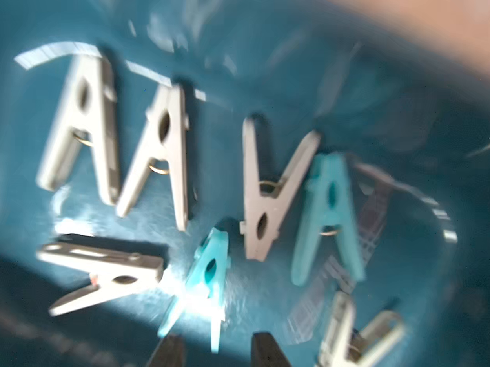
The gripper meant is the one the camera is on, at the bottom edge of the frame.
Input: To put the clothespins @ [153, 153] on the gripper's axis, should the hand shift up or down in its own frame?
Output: up
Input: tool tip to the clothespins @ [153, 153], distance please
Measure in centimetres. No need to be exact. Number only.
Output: 8
